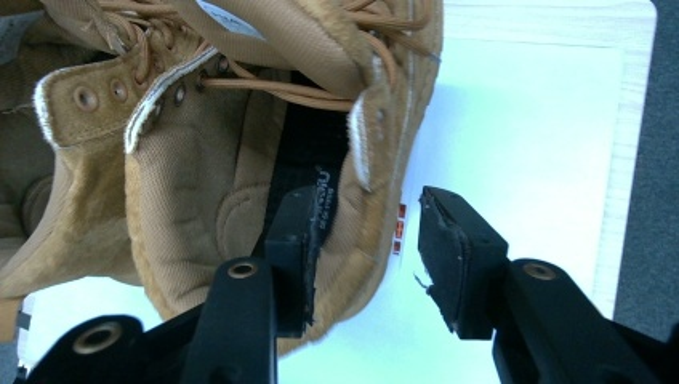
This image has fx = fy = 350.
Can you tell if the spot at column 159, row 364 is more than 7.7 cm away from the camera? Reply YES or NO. NO.
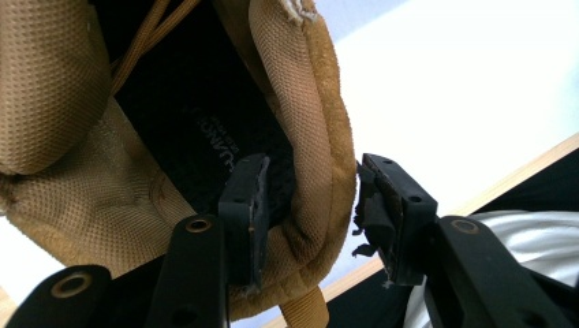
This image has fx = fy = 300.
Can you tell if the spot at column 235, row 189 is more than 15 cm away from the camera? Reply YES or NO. NO.
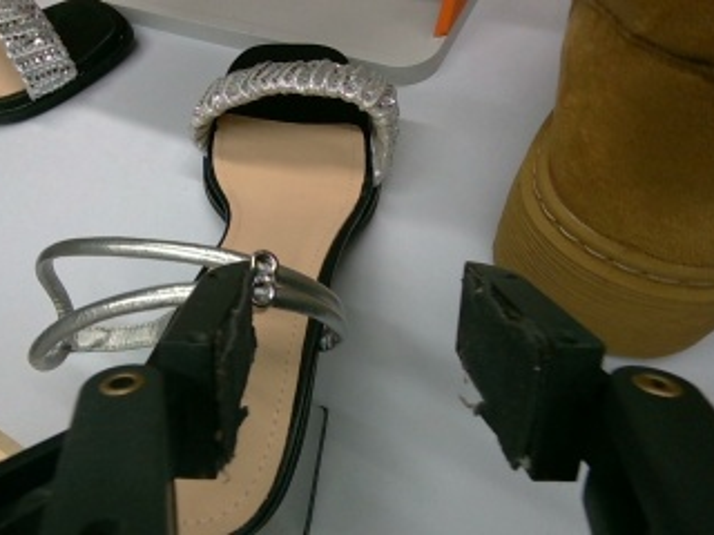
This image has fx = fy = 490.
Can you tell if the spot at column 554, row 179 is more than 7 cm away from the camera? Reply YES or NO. YES.
